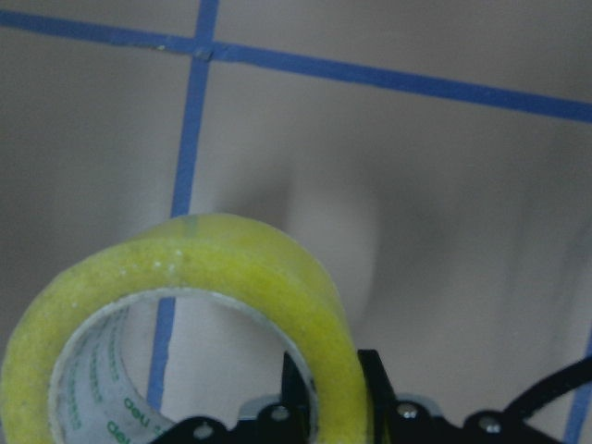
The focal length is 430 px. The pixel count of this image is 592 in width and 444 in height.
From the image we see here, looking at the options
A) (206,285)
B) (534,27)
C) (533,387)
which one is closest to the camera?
(206,285)

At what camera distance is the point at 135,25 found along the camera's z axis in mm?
227

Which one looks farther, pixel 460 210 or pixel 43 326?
pixel 460 210

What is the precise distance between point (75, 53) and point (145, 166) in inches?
2.77

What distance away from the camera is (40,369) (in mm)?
125

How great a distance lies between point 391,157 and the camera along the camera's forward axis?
0.229 m

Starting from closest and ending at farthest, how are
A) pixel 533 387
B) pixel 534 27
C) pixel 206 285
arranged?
pixel 206 285, pixel 534 27, pixel 533 387

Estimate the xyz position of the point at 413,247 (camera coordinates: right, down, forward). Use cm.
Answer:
(6.3, 1.3, 23.5)

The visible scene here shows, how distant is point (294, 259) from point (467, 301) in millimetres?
132

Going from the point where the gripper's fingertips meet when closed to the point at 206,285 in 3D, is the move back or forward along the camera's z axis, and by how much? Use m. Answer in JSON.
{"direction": "back", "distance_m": 0.040}

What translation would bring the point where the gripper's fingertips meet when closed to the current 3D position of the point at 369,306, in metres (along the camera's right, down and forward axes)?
(0.028, -0.011, 0.079)

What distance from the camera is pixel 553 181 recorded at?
22.7 centimetres

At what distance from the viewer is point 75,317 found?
12.2 cm

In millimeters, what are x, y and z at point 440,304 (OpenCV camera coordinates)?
(80, 45, 238)

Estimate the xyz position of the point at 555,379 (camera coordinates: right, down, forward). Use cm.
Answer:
(14.5, 8.8, 24.0)

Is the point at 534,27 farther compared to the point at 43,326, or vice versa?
the point at 534,27

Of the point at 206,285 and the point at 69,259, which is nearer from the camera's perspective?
the point at 206,285

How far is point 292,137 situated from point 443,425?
6.29 inches

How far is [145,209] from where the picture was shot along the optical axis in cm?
23.9

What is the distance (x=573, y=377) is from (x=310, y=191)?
0.181 m

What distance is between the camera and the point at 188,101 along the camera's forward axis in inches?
9.08

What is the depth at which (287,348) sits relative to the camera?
0.420 feet

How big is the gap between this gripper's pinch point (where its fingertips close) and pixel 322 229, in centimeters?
9.3

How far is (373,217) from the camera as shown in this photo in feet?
0.767

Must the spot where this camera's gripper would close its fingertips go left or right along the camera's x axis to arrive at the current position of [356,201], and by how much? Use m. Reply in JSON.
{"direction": "right", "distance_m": 0.020}

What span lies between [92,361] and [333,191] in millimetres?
139
